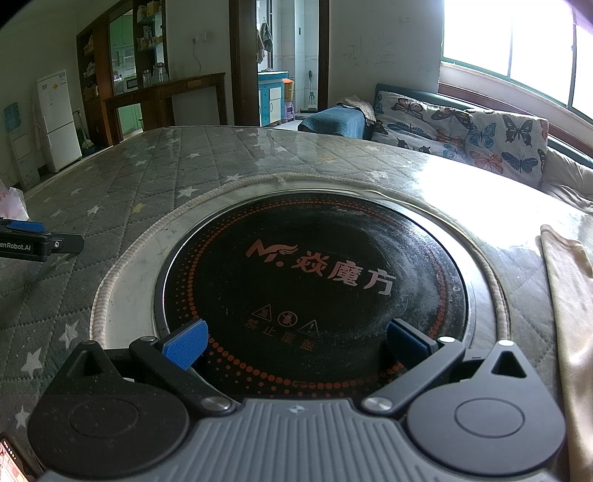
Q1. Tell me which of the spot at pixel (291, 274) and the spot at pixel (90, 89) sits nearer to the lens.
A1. The spot at pixel (291, 274).

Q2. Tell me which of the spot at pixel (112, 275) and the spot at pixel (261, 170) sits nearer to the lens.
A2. The spot at pixel (112, 275).

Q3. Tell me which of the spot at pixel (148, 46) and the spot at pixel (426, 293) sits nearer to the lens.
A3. The spot at pixel (426, 293).

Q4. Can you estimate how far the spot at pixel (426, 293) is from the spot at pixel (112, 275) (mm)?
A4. 246 millimeters.

